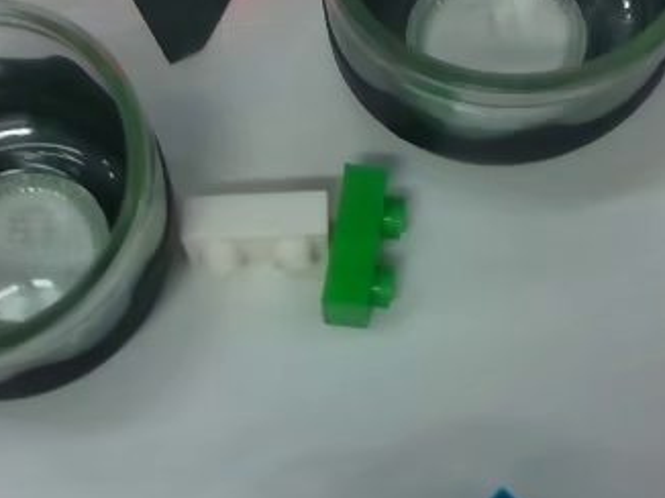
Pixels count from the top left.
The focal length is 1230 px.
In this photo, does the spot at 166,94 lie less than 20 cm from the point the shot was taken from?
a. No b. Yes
a

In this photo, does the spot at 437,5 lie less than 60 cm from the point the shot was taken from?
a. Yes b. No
a

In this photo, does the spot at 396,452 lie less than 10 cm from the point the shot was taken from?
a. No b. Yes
a

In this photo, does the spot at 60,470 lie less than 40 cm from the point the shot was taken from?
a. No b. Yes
b

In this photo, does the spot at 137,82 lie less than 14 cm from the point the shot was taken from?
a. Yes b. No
b

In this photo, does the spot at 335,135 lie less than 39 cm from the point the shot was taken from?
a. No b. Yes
b

